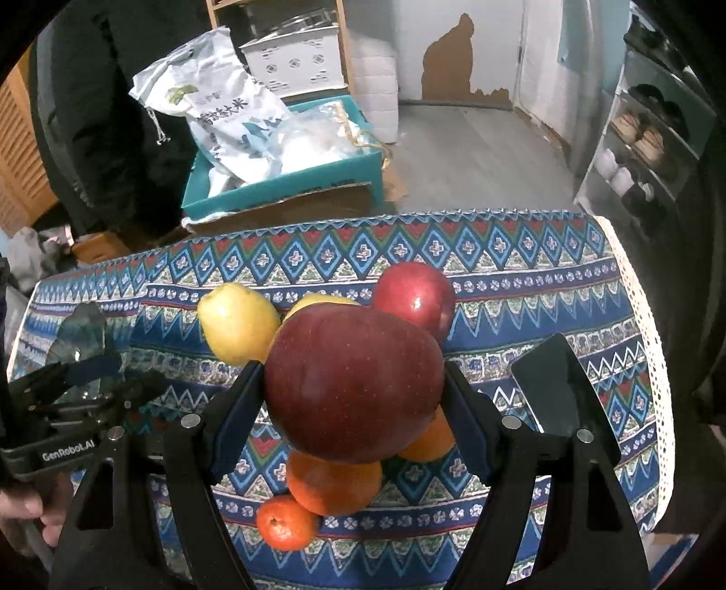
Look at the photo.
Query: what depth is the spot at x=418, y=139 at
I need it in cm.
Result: 104.5cm
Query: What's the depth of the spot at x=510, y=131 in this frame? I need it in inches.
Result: 42.0in
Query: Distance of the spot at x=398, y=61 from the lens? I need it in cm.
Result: 103.8cm
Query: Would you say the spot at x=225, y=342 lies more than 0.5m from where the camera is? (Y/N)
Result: N
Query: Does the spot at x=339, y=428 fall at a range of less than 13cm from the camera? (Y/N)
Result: Y
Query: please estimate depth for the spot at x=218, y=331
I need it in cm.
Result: 18.1cm
